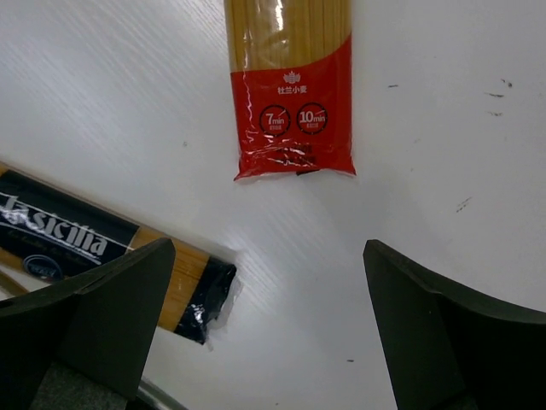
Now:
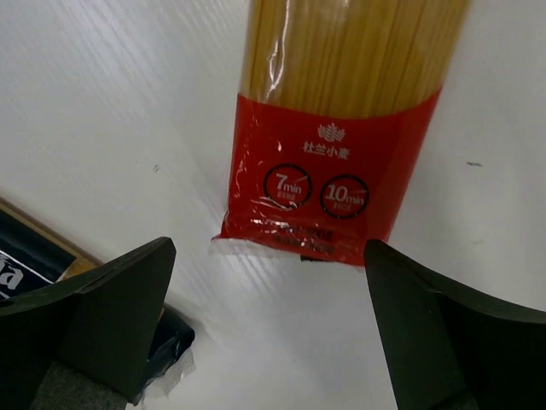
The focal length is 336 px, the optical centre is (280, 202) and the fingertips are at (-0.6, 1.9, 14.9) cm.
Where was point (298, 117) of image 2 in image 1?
[270, 73]
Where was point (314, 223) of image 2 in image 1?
[298, 142]
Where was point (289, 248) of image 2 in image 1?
[287, 168]
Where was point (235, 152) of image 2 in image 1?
[237, 109]
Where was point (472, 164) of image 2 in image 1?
[392, 86]
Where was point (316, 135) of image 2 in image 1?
[283, 81]
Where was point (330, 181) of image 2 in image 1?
[300, 109]
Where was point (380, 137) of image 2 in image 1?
[323, 73]
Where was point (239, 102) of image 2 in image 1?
[232, 77]
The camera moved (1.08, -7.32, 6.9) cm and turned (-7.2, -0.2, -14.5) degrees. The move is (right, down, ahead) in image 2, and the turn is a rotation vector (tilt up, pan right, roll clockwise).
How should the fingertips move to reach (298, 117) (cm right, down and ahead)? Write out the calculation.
Match in image 1: (270, 73)
Lens distortion: small
With the camera's turn undone = (270, 73) rotated by (7.2, 0.2, 14.5) degrees = (311, 24)
Shift in y = 24 - 117 = -93 px
Pixels from centre = 24 - 202 = -178 px
Depth = (focal length · move down - pixels from centre · move ahead) / shift = (336 · (-7.32) - (-178) · 6.9) / (-93) = (-2459.52 - (-1228.2)) / (-93) = -1231.32 / (-93) = 13.2 cm
Right of the camera = (x - centre x) · depth / focal length = (298 - 280) · 13.2 / 336 = 0.7 cm
Down from the camera = (y - centre y) · depth / focal length = (117 - 202) · 13.2 / 336 = -3.3 cm
Offset = (right, down, depth) - fingertips = (0.7, -3.3, 13.2) - (-0.6, 1.9, 14.9) = (1.3, -5.2, -1.7) cm
Between the fingers? no
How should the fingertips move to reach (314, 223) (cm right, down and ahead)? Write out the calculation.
Match in image 1: (298, 142)
Lens distortion: small
With the camera's turn undone = (298, 142) rotated by (7.2, 0.2, 14.5) degrees = (320, 104)
Shift in y = 104 - 223 = -119 px
Pixels from centre = 104 - 202 = -98 px
Depth = (focal length · move down - pixels from centre · move ahead) / shift = (336 · (-7.32) - (-98) · 6.9) / (-119) = (-2459.52 - (-676.2)) / (-119) = -1783.32 / (-119) = 15.0 cm
Right of the camera = (x - centre x) · depth / focal length = (314 - 280) · 15.0 / 336 = 1.5 cm
Down from the camera = (y - centre y) · depth / focal length = (223 - 202) · 15.0 / 336 = 0.9 cm
Offset = (right, down, depth) - fingertips = (1.5, 0.9, 15.0) - (-0.6, 1.9, 14.9) = (2.1, -1.0, 0.1) cm
Between the fingers? maybe
